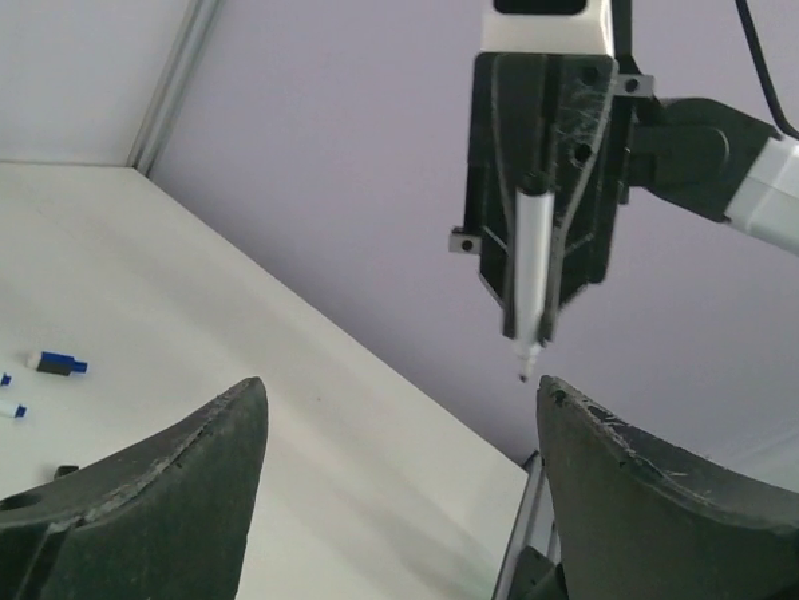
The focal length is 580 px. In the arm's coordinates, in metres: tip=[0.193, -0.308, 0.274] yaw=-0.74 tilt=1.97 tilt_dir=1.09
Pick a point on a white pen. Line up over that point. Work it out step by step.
White pen: at (10, 409)
Going straight down, the gripper lands: below the picture
Offset right in the picture ≈ -0.166 m
Offset up in the picture ≈ 0.210 m
Picture right, in the arm's axes = (cos(yaw), sin(yaw)) = (cos(-0.74), sin(-0.74)) = (0.738, -0.674)
Picture up, in the arm's axes = (-sin(yaw), cos(yaw)) = (0.674, 0.738)
Move = offset right · picture right + offset up · picture up = -0.166 · (0.738, -0.674) + 0.210 · (0.674, 0.738) = (0.019, 0.267) m
New position = tip + move = (0.193, -0.308) + (0.019, 0.267) = (0.212, -0.041) m
Distance to move = √(0.019² + 0.267²) = 0.268 m
Lined up already (within 0.02 m)? 0.268 ≥ 0.02, so no
